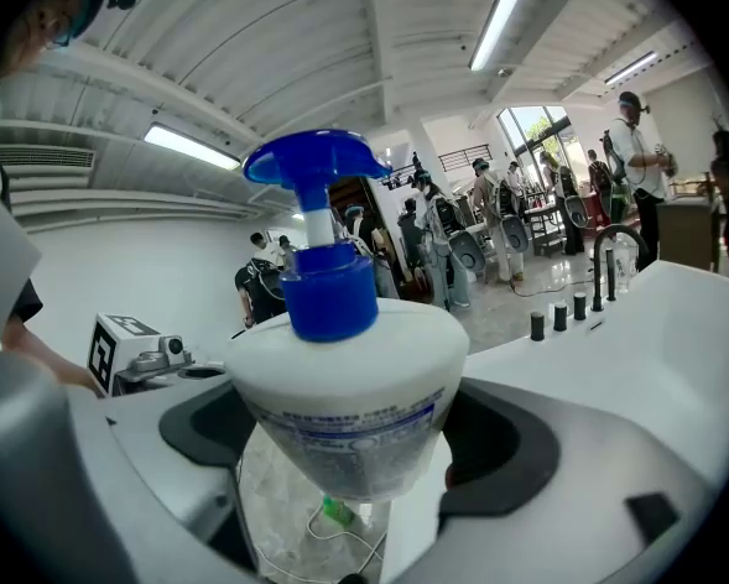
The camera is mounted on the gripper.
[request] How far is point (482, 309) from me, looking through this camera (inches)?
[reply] The depth is 74.7 in.
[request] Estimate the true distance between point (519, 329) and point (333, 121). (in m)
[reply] Around 3.400 m.
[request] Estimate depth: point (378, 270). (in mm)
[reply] About 2108 mm from the camera.
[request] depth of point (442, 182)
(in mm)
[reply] The camera is 2475 mm from point (442, 182).
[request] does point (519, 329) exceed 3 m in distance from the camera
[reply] No
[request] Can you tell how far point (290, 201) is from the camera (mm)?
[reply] Roughly 3851 mm.
